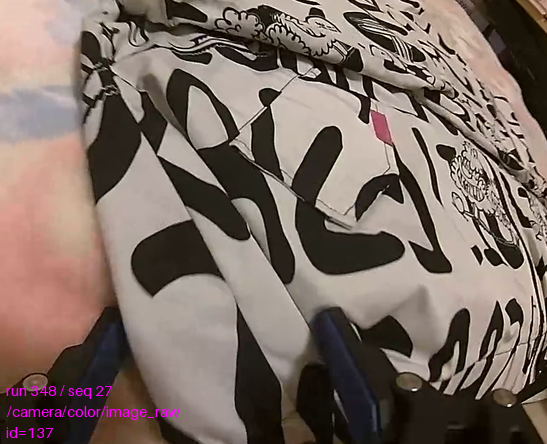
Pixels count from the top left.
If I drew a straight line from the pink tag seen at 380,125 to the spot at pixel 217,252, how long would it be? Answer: 164 millimetres.
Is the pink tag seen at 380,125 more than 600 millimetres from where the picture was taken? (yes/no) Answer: No.
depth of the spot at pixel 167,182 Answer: 114 millimetres.
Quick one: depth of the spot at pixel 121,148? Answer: 114 millimetres.
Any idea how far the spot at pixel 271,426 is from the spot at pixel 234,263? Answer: 57 millimetres.
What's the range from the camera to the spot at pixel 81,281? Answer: 101 millimetres.
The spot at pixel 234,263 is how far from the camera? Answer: 113 millimetres.
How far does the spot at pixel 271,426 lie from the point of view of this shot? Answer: 103 millimetres.
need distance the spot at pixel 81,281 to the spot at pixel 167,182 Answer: 44 millimetres.
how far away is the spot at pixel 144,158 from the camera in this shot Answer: 115 millimetres.
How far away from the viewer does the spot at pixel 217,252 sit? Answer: 112 millimetres.
